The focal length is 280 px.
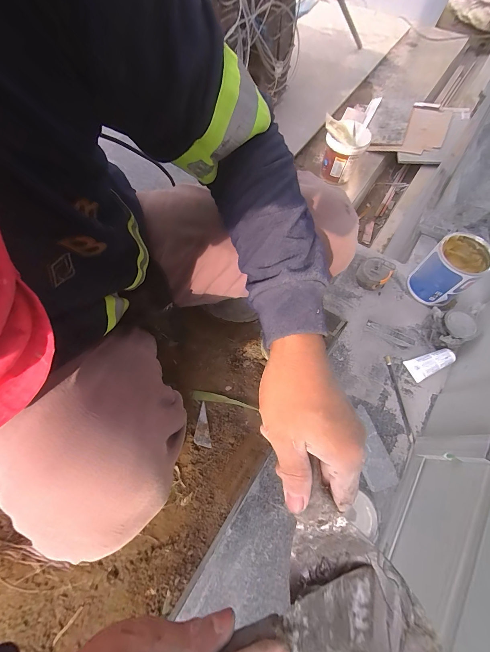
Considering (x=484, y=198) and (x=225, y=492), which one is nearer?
(x=225, y=492)

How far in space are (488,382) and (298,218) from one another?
1.418 feet

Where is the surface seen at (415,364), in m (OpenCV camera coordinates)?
(0.344, 0.077, 0.555)

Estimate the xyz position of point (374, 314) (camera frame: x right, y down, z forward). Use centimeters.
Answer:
(29.0, -2.7, 61.7)

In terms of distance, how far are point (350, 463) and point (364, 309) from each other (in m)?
0.50

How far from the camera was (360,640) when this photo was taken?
19.1 centimetres

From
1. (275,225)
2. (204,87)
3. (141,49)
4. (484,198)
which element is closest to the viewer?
(141,49)

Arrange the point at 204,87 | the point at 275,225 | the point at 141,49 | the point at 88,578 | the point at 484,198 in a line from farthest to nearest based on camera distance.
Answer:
the point at 484,198, the point at 88,578, the point at 275,225, the point at 204,87, the point at 141,49

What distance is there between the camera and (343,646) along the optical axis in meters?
0.19

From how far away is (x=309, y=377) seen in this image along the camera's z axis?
0.632 ft

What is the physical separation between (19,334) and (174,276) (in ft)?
0.76

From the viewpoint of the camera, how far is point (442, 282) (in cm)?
55.4

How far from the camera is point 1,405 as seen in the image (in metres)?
0.19

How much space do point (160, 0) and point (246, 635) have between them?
382 mm

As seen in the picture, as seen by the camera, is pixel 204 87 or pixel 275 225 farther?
pixel 275 225

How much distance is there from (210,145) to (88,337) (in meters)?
0.20

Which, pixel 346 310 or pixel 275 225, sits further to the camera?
pixel 346 310

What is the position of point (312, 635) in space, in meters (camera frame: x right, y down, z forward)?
(0.047, 0.215, 0.191)

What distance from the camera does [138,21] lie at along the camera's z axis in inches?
5.43

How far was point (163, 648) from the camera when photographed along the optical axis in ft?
0.56

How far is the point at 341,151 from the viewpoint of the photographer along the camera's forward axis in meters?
2.04

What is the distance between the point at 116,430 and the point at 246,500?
36.9 cm

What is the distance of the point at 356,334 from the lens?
1.958ft
